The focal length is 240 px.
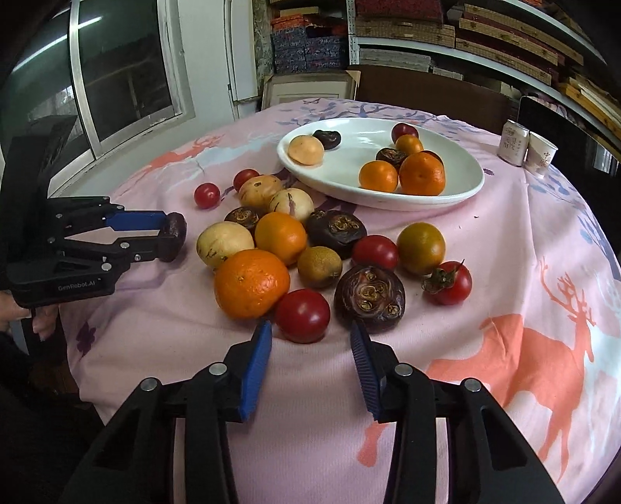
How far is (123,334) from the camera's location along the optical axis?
0.123 metres

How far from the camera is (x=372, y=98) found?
3.402ft

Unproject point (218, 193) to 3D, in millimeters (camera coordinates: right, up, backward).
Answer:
(-101, 77, -237)

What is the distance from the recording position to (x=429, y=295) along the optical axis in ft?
0.488

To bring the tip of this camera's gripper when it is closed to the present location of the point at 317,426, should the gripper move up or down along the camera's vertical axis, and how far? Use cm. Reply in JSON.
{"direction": "down", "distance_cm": 3.9}

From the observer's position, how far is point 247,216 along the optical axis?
0.190m

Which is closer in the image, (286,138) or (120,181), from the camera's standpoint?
(286,138)

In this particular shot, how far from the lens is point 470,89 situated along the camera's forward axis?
2.376ft

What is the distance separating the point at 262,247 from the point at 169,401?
0.115 m

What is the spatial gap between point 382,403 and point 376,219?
17.1 centimetres

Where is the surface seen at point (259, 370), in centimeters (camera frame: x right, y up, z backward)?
(-2.2, -4.4, -9.1)

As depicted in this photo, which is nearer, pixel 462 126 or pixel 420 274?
pixel 420 274

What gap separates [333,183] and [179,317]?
0.509ft

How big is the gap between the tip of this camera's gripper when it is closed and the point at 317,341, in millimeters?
7

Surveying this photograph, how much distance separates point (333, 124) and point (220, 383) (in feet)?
1.228

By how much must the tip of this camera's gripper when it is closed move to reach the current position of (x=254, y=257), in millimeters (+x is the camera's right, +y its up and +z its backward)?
(-33, 40, -1)

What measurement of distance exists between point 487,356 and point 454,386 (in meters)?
0.062

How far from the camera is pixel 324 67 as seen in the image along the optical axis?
1111 mm

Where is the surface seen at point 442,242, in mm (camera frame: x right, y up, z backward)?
(90, 15, -147)

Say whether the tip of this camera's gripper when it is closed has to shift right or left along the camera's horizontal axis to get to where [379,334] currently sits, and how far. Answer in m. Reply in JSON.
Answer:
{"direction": "right", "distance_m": 0.037}

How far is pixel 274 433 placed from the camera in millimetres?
91

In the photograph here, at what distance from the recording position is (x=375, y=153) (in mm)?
300

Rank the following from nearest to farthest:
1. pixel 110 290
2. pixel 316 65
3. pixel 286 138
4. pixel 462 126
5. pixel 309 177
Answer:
pixel 110 290 < pixel 309 177 < pixel 286 138 < pixel 462 126 < pixel 316 65

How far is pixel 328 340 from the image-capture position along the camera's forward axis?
0.128 meters

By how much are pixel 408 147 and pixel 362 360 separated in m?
0.265

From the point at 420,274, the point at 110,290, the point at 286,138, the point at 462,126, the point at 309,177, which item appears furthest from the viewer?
the point at 462,126
